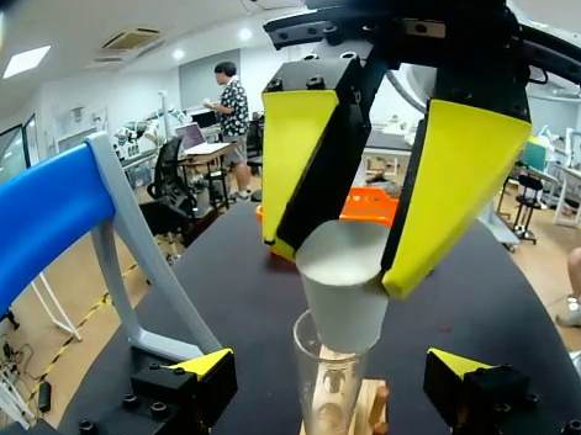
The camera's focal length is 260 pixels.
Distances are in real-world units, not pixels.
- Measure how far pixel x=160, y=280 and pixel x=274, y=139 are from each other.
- approx 0.180 m
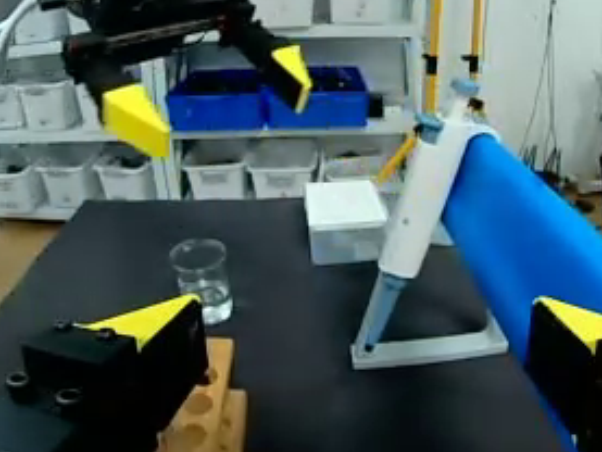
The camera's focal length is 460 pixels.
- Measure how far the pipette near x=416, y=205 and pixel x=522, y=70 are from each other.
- approx 2.413 m
